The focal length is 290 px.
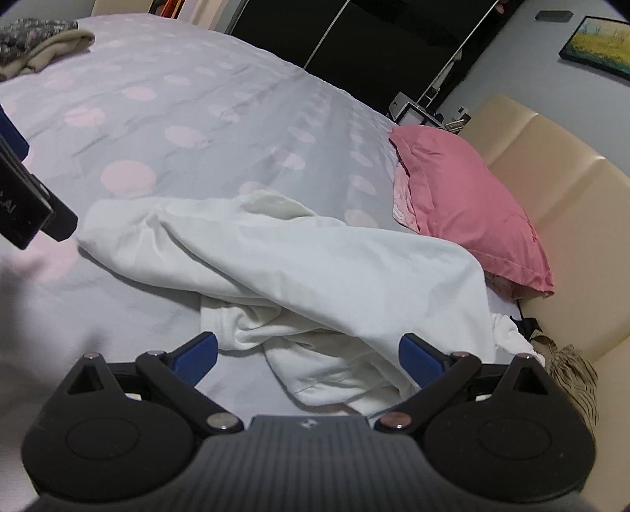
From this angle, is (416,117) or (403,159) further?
(416,117)

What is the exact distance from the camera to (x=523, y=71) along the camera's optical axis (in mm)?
1122

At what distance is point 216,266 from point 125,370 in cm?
18.7

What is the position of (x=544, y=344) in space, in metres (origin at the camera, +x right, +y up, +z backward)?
(0.485, -0.163, -0.454)

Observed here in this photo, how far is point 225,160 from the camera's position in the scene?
42.9 cm

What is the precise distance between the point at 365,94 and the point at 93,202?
237.8cm

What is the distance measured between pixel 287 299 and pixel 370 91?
2398 millimetres

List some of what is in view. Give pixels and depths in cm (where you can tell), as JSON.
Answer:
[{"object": "brown striped garment", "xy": [575, 374]}, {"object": "cream headboard", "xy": [551, 165], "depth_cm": 72.8}, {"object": "shirt", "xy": [315, 267], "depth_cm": 26.5}, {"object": "pink pillow", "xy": [465, 205], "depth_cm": 60.7}]

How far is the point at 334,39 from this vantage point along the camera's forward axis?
1.840m

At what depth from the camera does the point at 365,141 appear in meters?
0.869

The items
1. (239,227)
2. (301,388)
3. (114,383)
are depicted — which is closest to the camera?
(114,383)

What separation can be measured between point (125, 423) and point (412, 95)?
2.615 meters

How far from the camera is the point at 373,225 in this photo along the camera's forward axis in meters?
0.530

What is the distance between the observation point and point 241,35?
1892 mm

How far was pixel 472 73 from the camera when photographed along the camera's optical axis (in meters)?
1.721

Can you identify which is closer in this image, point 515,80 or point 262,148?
point 262,148

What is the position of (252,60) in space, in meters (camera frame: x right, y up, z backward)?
(-0.225, 0.805, -0.945)

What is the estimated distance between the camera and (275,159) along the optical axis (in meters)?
0.506
